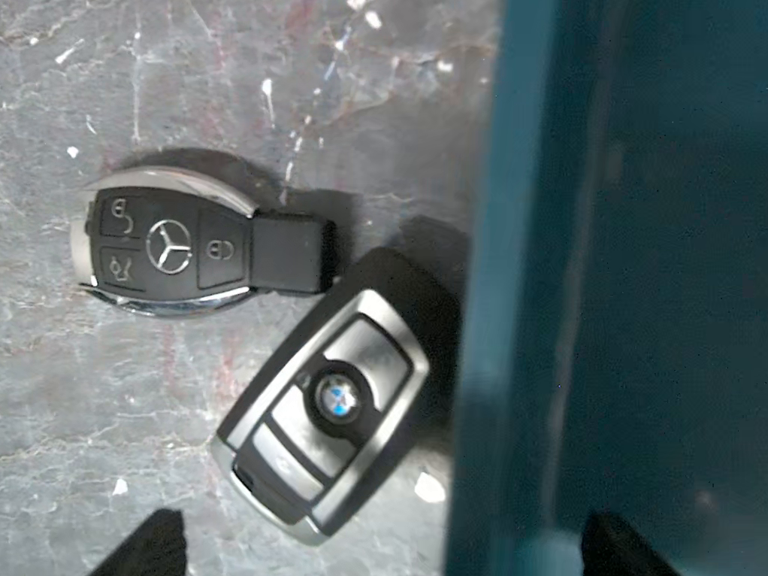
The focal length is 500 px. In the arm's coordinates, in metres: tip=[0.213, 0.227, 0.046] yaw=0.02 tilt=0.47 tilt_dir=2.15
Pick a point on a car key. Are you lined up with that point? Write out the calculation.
Car key: pixel (320, 429)
Where the gripper would land: (429, 451)
Gap right in the image ≈ -0.021 m
Gap up in the image ≈ 0.010 m
Image right, in the arm's axes = (cos(yaw), sin(yaw)) = (cos(0.02), sin(0.02)) = (1.000, 0.020)
Image up, in the arm's axes = (-sin(yaw), cos(yaw)) = (-0.020, 1.000)
Move = gap right × image right + gap up × image up = -0.021 × (1.000, 0.020) + 0.010 × (-0.020, 1.000) = (-0.021, 0.010) m
Target = tip + move = (0.213, 0.227) + (-0.021, 0.010) = (0.192, 0.237) m
Length of the move = √((-0.021)² + 0.010²) = 0.023 m
Lined up (within 0.02 m)? 0.023 ≥ 0.02, so no
